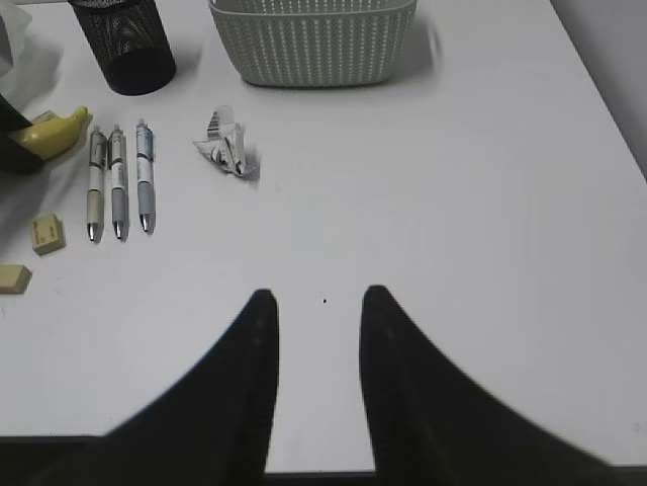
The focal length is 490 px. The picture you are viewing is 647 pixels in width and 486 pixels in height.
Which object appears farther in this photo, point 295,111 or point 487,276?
point 295,111

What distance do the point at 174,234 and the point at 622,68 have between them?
453 mm

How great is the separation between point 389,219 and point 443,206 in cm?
4.7

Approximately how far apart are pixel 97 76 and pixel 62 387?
35.6 centimetres

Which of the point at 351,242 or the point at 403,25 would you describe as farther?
the point at 403,25

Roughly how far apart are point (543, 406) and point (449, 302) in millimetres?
88

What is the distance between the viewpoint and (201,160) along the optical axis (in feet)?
1.530

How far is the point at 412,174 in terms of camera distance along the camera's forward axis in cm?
44.0

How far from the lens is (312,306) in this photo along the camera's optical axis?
367mm

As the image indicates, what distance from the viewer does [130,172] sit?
0.463 m

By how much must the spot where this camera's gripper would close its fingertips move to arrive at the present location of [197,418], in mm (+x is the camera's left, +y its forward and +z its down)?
(16, -53, 1)

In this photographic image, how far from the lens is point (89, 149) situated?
486 mm

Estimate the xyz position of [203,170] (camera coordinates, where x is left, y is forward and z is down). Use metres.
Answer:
(0.112, 0.458, -0.049)

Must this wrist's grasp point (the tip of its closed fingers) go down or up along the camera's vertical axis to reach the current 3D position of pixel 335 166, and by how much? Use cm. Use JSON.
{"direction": "up", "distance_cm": 7.8}

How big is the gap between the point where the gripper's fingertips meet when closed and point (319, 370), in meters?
0.229

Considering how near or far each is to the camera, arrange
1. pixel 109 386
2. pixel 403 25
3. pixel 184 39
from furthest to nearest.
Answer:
pixel 184 39, pixel 403 25, pixel 109 386

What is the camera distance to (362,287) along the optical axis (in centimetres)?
37.5

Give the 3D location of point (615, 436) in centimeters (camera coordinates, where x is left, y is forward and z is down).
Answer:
(-17.7, 30.5, 13.0)

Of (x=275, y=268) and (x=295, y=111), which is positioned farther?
(x=295, y=111)

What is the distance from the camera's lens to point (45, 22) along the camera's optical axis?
62.7 cm

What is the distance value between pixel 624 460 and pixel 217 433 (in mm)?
323

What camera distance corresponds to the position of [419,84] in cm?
51.6

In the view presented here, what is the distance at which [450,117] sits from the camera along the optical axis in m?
0.482

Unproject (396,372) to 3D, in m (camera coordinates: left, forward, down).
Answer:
(-0.012, 0.083, 0.025)

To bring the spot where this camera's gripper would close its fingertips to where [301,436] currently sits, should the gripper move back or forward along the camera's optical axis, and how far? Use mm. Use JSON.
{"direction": "forward", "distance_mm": 193}

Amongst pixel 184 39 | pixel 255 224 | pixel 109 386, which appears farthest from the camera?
pixel 184 39
